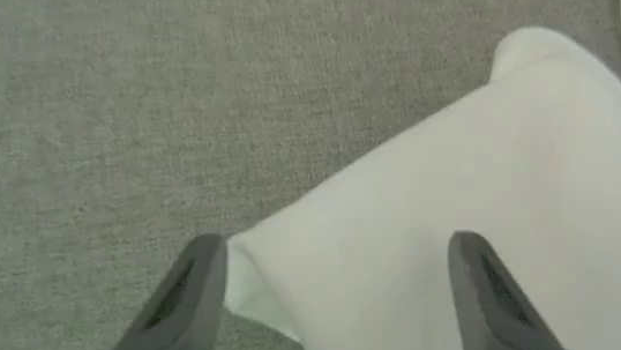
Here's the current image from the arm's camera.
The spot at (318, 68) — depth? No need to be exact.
~6 inches.
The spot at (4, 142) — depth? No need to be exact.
~6 inches.
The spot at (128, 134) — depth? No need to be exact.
~6 inches.
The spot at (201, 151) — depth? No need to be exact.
~6 inches.
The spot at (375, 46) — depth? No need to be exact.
~6 inches.
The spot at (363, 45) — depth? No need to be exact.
~6 inches.
